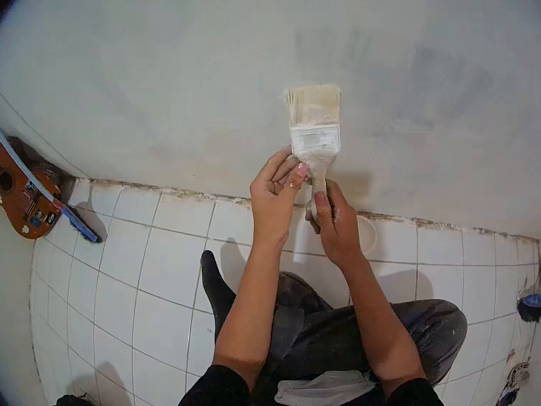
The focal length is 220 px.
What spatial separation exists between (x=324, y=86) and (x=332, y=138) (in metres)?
0.068

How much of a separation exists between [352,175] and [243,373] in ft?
1.353

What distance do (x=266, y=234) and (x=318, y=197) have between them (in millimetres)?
91

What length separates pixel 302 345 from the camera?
1.071 ft

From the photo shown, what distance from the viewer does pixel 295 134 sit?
26.8cm

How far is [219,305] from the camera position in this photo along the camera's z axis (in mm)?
407

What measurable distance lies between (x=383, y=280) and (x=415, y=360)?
281 mm

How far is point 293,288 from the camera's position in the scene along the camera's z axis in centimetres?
41.5

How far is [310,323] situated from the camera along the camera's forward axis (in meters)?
0.348

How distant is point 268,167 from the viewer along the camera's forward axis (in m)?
0.303

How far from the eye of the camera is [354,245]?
1.007ft

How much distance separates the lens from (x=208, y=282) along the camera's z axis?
16.52 inches

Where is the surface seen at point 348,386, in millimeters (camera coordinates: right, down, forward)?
(137, 338, 284)

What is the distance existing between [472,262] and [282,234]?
2.309 ft

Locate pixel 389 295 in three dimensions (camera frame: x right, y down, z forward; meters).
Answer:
(0.314, 0.248, 0.490)

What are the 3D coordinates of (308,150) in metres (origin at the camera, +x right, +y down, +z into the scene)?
(0.049, -0.068, 0.279)

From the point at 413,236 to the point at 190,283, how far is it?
0.646 metres

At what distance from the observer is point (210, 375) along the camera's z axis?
0.851ft
